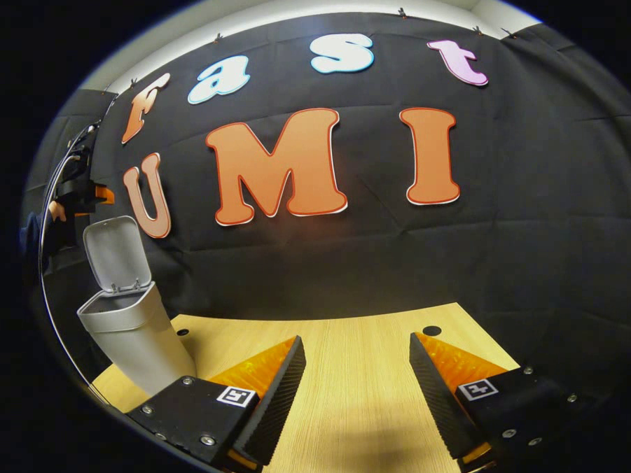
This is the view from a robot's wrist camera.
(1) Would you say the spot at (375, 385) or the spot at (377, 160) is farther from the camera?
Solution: The spot at (377, 160).
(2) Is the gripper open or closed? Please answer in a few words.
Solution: The gripper is open.
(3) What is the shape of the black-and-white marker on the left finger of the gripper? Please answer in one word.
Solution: Square
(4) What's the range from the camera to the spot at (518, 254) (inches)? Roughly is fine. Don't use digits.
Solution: Twenty inches.
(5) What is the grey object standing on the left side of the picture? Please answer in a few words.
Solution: A bin with a raised lid.
